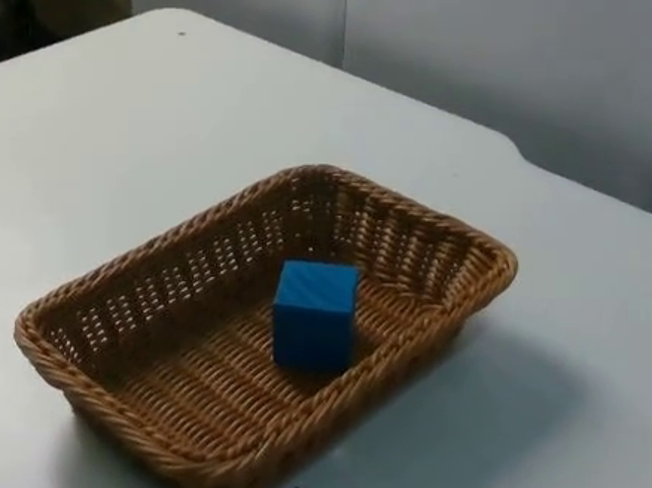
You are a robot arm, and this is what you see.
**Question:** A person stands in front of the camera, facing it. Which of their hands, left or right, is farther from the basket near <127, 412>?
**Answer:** left

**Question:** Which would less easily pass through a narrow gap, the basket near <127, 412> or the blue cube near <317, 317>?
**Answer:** the basket

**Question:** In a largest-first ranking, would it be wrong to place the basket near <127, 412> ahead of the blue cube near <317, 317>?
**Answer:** no

